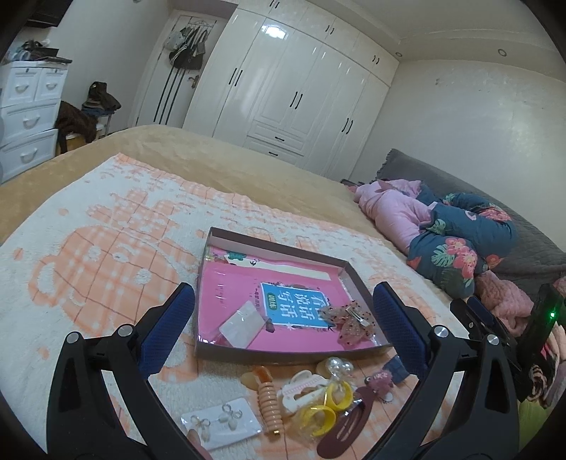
The camera is separated from the point at x=272, y=263 by 41.1 centimetres.
From the lens, the point at x=340, y=124 is about 264.9 centimetres away.
The range from the camera to the point at x=268, y=402 is 15.7 centimetres.
